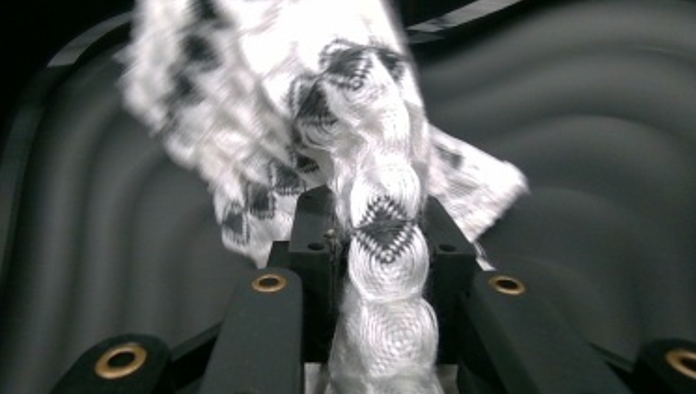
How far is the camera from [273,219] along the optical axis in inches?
4.76

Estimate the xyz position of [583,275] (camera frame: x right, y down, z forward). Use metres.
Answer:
(0.087, 0.029, 0.153)

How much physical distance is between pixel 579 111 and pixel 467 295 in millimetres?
128

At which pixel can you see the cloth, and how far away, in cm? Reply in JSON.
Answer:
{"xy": [308, 105], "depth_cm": 8.8}

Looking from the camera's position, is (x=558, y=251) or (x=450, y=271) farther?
(x=558, y=251)

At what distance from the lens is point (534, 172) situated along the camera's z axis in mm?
169

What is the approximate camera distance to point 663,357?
0.062 meters

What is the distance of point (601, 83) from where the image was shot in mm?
172

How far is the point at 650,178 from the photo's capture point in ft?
0.517

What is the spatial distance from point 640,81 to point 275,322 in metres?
0.180

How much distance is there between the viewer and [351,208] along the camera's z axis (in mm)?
79

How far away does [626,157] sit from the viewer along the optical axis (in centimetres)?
16.1

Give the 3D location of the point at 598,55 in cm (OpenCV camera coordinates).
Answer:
(10.5, -6.0, 17.6)

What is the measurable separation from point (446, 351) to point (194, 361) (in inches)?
1.97

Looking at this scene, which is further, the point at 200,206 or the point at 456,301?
the point at 200,206

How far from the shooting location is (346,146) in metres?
0.088

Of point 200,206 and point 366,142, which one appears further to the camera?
point 200,206

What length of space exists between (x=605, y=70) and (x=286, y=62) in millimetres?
147
